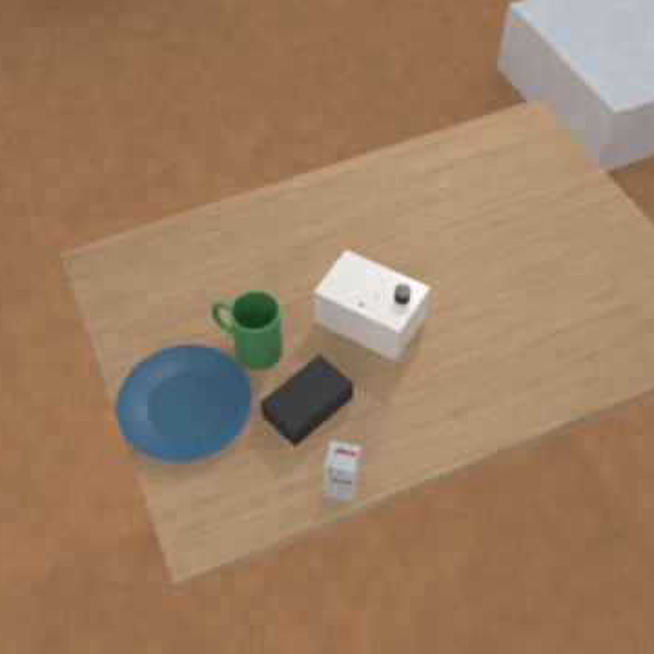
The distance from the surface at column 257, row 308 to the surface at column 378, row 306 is 0.164 metres.
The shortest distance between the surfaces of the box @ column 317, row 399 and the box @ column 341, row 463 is 0.056 metres.
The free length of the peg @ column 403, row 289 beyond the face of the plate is 0.019 metres.
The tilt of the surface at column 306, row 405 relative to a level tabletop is 1 degree.
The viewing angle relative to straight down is 36 degrees.
